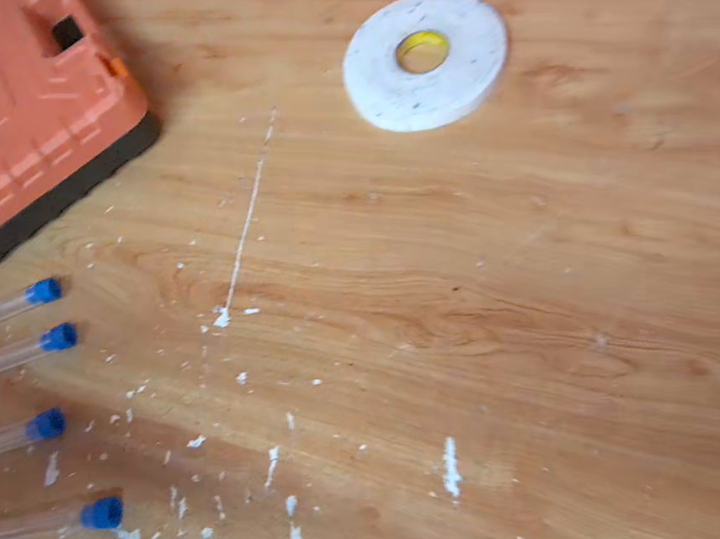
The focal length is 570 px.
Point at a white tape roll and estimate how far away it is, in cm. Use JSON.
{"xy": [405, 100], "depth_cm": 41.7}
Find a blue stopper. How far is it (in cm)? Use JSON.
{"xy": [102, 514], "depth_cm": 33.1}
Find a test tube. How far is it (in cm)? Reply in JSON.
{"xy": [57, 339], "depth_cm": 40.1}
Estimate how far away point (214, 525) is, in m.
0.323
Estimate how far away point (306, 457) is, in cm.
32.7
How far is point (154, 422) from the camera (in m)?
0.362
